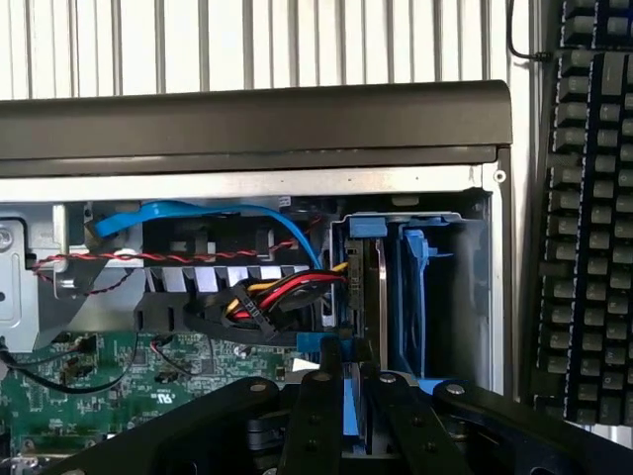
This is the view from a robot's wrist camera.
lens-to-keyboard at pixel (588, 199) distance - 0.288 m
more distant of the spot at pixel (75, 388) / the spot at pixel (324, 203) - the spot at pixel (75, 388)
distance from camera to the spot at pixel (588, 345) - 0.284 m
